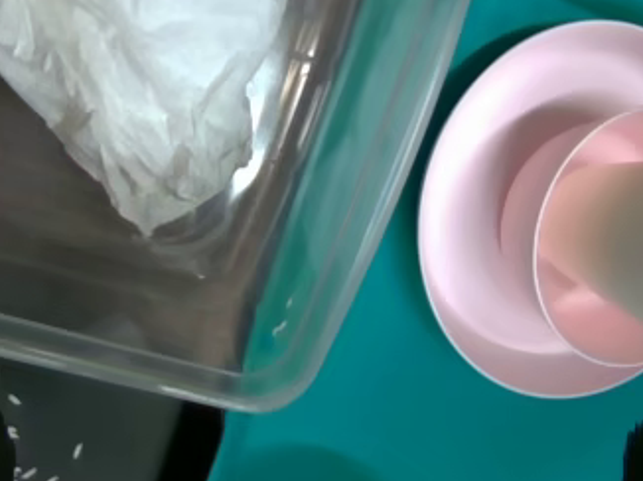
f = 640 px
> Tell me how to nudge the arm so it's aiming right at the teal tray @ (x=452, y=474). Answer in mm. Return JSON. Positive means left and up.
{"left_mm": -70, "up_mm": -201}
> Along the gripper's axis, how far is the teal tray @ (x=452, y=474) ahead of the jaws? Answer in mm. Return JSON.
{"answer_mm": 175}
